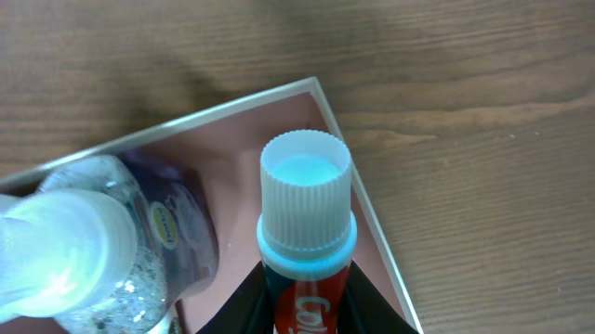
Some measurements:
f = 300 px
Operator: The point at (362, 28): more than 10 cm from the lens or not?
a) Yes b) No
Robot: a
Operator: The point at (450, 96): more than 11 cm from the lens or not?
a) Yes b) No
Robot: a
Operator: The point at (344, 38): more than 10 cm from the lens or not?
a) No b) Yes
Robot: b
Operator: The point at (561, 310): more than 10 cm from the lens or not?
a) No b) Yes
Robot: b
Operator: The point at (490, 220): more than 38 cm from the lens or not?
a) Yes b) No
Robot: b
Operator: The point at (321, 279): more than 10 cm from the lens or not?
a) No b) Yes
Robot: a
